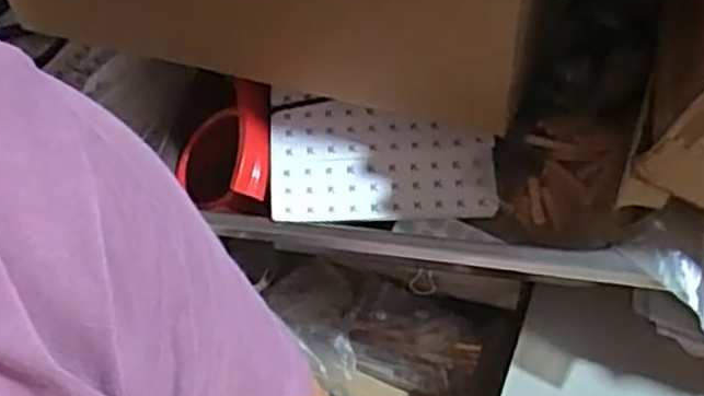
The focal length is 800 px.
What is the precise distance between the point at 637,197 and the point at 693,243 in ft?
0.110

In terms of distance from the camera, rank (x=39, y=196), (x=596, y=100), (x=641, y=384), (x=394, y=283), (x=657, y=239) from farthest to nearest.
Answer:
1. (x=394, y=283)
2. (x=596, y=100)
3. (x=641, y=384)
4. (x=657, y=239)
5. (x=39, y=196)

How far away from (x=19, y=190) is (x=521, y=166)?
1.081 ft

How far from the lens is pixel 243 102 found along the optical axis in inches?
18.65

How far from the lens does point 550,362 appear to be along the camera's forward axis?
45.5cm

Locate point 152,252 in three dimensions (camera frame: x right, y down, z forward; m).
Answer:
(-0.059, 0.016, 0.235)

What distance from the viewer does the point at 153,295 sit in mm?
237

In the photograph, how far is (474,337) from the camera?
0.531 m

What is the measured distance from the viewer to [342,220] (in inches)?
17.80

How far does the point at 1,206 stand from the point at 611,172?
1.232 ft

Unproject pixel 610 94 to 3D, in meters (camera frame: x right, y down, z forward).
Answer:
(0.159, -0.064, 0.497)

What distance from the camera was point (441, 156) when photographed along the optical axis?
45.8cm

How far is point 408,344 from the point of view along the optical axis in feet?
1.719

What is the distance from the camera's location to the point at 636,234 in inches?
15.41

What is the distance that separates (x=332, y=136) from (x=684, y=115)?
195mm

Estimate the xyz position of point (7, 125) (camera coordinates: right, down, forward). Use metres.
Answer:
(-0.083, -0.018, 0.194)

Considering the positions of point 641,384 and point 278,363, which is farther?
point 641,384

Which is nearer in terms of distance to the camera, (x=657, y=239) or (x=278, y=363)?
(x=278, y=363)

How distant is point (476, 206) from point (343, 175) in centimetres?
7.7

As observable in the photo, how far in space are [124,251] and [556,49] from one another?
36.1 centimetres

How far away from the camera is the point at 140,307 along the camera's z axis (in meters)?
0.229

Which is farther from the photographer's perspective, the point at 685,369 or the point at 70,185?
the point at 685,369

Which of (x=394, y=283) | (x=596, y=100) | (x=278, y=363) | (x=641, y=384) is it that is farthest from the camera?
(x=394, y=283)
